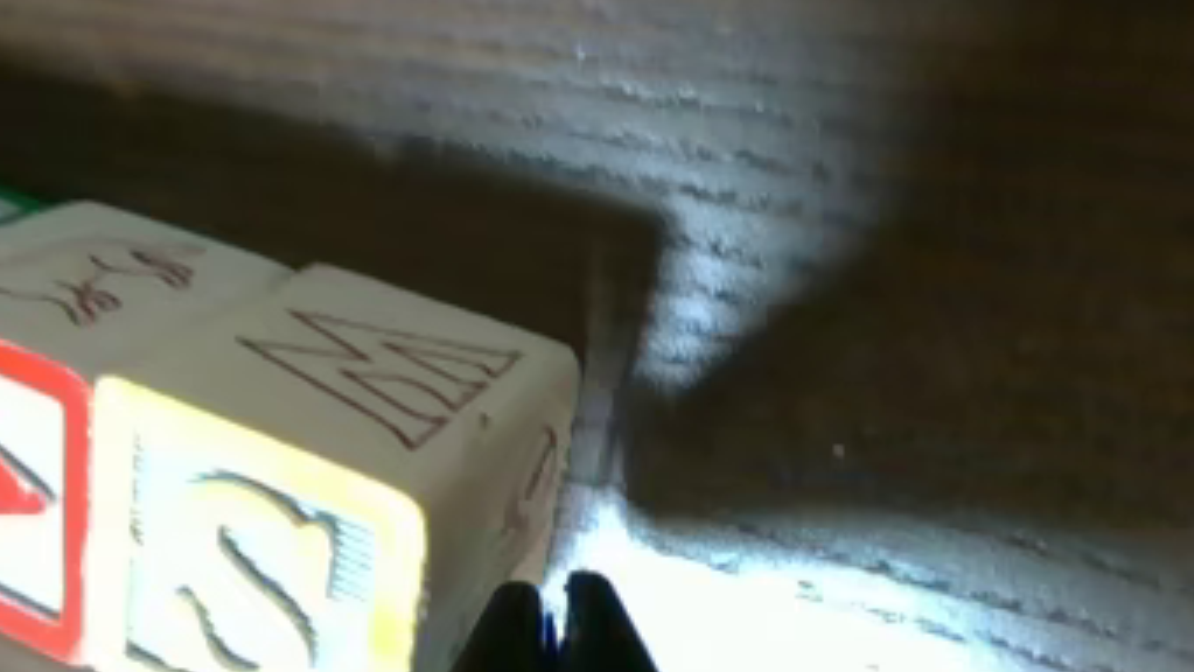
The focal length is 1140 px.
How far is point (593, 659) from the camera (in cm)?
7.6
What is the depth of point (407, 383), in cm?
9.4
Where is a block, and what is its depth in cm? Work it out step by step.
Pixel: (327, 456)
Opposite edges: (98, 396), (490, 592)
Apparent size = sqrt((490 - 98)**2 + (592 - 396)**2) = 438 px
Actual size ~ 3.5 cm
Distance = focal length * actual size / apparent size = 1140 * 3.5 / 438 = 9.1 cm
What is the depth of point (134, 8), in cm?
11.4
